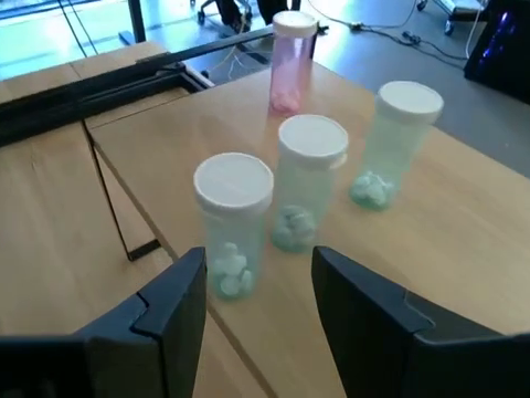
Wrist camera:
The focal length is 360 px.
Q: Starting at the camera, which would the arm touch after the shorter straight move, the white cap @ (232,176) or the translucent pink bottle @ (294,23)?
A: the white cap
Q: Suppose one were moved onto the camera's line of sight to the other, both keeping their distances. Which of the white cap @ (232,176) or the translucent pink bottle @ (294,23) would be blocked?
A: the translucent pink bottle
